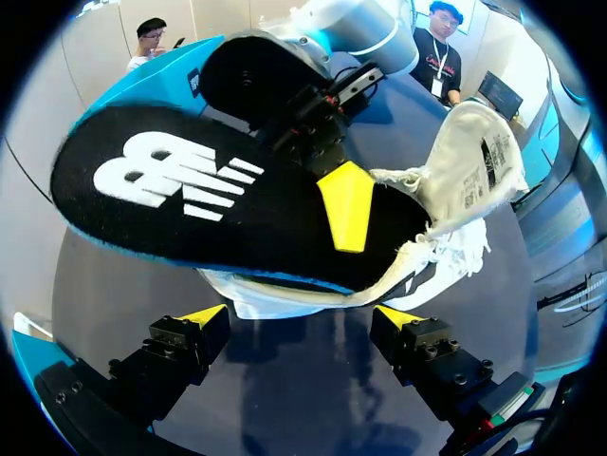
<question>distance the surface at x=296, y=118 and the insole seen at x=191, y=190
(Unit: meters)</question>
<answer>0.091 m</answer>
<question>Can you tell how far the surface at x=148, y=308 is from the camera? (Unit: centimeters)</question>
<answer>16.3 cm</answer>
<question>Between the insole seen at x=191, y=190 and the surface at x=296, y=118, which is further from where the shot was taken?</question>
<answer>the surface at x=296, y=118</answer>
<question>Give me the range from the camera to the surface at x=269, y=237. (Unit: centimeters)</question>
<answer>7.2 cm</answer>
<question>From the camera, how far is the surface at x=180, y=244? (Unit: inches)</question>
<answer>2.1 in</answer>
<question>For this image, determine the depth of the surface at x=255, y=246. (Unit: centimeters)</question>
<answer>6.9 cm</answer>
